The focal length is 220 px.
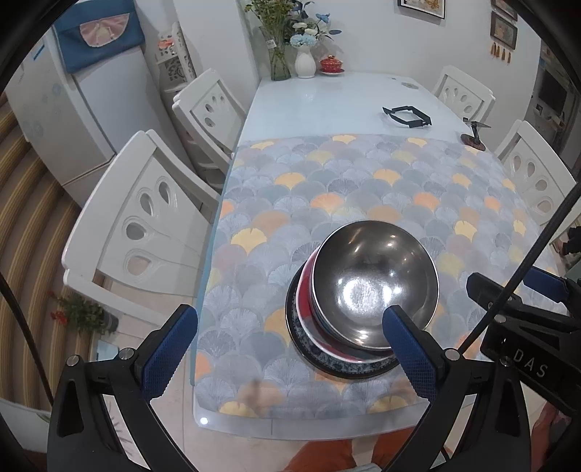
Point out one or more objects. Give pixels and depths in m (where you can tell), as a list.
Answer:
- patterned plate [309, 348]: 0.233 m
- tabletop [326, 97]: 0.640 m
- red bowl [304, 290]

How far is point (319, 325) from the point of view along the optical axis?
0.591 feet

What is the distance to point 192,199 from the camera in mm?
540

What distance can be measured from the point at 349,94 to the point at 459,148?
1.387ft

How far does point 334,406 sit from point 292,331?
0.368 ft

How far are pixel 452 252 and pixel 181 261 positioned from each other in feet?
1.656

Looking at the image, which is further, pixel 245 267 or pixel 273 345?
pixel 245 267

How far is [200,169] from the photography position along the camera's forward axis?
4.198ft

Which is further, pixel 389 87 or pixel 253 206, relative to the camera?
pixel 389 87

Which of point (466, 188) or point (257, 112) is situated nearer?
point (466, 188)

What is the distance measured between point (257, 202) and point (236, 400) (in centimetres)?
31.4

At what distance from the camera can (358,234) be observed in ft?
0.640

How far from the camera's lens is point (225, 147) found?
638 millimetres

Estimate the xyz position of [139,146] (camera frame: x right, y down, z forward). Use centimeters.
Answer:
(-29.7, -19.1, 34.2)

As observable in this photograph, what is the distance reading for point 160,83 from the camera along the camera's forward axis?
79.9 centimetres

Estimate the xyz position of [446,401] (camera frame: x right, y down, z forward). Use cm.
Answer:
(4.9, 4.9, 4.2)

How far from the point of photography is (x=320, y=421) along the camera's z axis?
0.205 meters

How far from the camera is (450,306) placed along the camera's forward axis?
0.247 metres
